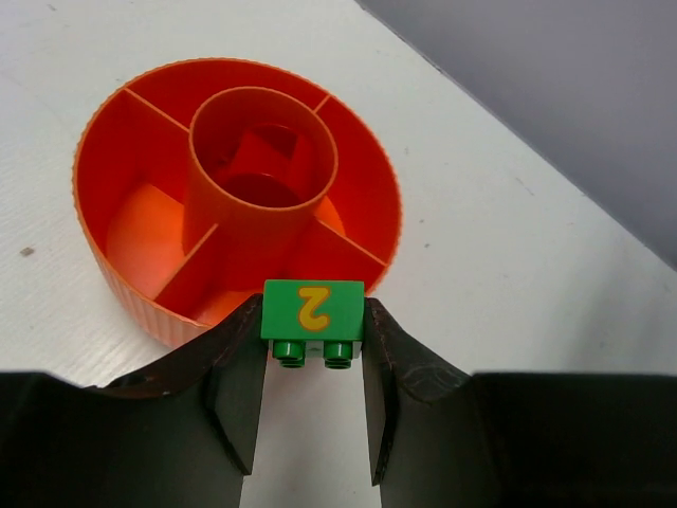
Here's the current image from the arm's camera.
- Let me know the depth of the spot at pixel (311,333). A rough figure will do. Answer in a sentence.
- The distance from the camera to the spot at pixel (311,333) is 5 inches.
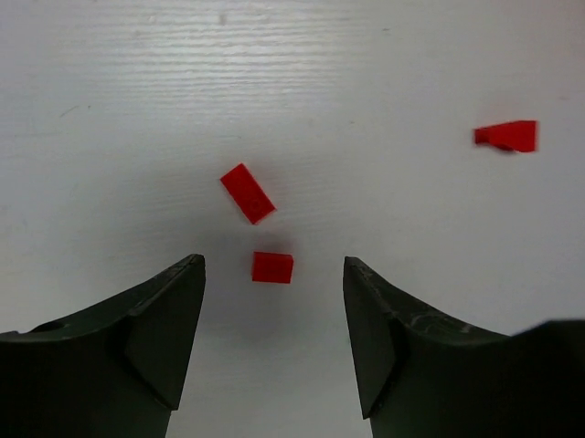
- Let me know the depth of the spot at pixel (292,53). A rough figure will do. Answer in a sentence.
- The distance from the camera to the spot at pixel (292,53) is 8 inches.
